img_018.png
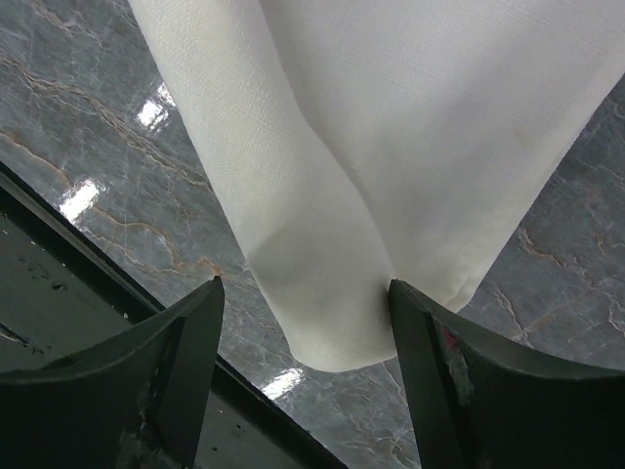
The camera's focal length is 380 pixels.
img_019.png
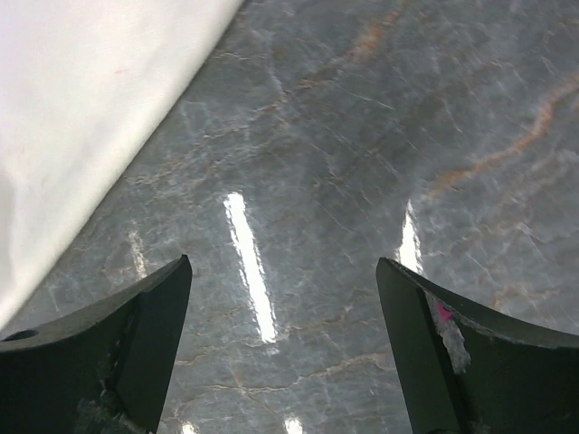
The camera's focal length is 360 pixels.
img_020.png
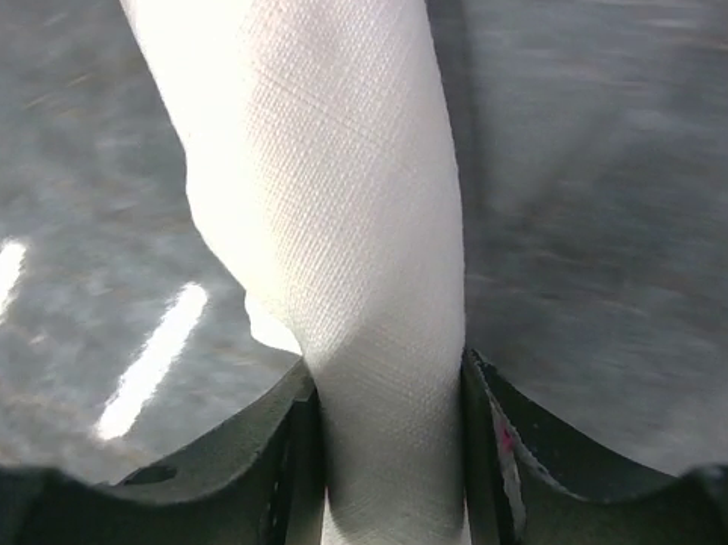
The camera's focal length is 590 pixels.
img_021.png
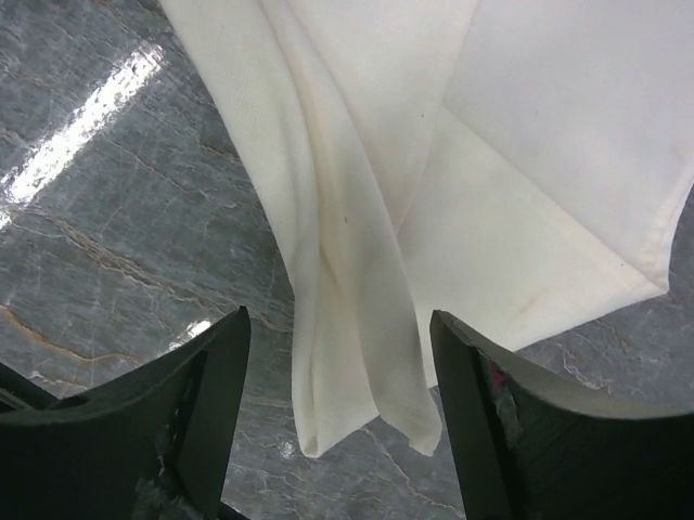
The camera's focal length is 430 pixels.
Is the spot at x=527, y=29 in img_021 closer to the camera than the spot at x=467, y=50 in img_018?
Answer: no
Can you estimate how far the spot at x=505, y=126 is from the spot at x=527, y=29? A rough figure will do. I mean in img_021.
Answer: approximately 42 mm
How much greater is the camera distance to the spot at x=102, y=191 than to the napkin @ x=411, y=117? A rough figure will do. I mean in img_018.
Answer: approximately 29 mm
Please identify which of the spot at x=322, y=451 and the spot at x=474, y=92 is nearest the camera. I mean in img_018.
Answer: the spot at x=474, y=92
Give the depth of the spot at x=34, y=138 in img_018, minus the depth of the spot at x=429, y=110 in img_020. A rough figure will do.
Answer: 66 mm
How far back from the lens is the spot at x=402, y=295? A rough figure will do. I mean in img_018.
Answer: approximately 130 mm
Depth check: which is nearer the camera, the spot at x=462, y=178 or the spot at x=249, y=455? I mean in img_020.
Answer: the spot at x=249, y=455
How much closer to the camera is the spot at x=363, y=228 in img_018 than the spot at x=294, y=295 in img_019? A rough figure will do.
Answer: 110 mm
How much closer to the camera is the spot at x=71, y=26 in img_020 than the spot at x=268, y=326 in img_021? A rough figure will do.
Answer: 41 mm
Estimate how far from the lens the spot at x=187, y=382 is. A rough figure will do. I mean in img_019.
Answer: approximately 290 mm
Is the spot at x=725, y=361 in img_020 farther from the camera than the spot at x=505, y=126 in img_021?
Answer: no
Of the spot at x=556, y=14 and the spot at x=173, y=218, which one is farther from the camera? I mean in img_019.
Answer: the spot at x=173, y=218
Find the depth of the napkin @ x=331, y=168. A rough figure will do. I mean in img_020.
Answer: approximately 105 mm
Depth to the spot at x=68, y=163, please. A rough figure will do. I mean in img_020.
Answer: approximately 168 mm
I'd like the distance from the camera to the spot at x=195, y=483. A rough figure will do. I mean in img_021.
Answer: approximately 95 mm
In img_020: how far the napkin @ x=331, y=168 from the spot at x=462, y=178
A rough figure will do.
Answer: approximately 41 mm
